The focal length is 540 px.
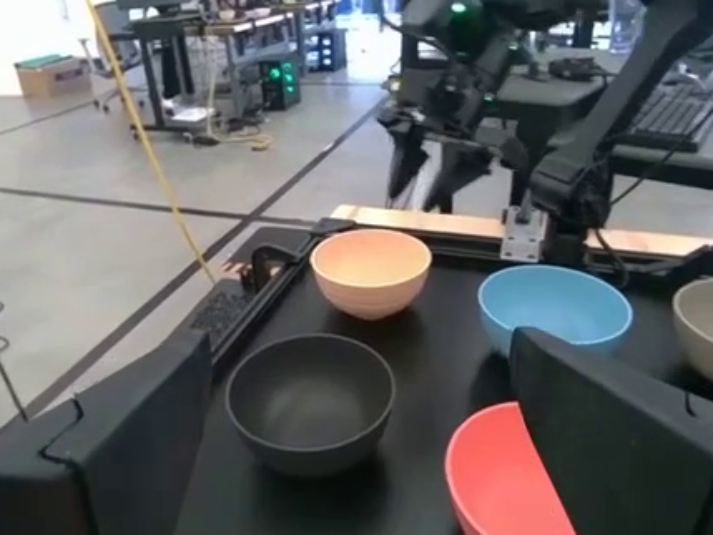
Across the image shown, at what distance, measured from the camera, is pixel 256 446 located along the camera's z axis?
432mm

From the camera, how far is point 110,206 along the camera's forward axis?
3.334 meters

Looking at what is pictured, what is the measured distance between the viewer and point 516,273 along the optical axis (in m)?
0.652

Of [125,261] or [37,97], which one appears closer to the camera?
[125,261]

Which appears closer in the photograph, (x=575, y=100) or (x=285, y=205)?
(x=575, y=100)

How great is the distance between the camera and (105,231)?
3.018 metres

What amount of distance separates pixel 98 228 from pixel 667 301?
10.014ft

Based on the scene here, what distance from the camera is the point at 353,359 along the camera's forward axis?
530 mm

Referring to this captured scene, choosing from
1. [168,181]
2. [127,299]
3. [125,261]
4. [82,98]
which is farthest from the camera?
[82,98]

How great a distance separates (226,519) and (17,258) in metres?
2.877

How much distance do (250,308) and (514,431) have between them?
0.377 m

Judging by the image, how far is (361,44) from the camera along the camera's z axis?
633.2 centimetres

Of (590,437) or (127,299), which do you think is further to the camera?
(127,299)

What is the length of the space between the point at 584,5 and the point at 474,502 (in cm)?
51.2

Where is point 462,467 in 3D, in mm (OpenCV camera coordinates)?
(82, 156, 426)

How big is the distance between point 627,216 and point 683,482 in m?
3.244

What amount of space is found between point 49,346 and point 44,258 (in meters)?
0.880

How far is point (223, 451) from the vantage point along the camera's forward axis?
1.674ft

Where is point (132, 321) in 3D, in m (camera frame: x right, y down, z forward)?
(-0.959, 0.231, 2.222)

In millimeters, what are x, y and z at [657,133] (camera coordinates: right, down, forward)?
(566, -253, 1054)

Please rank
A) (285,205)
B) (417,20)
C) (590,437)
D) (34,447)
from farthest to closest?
(285,205) > (417,20) > (590,437) > (34,447)

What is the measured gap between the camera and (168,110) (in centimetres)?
492.2

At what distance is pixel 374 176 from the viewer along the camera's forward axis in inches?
143.09
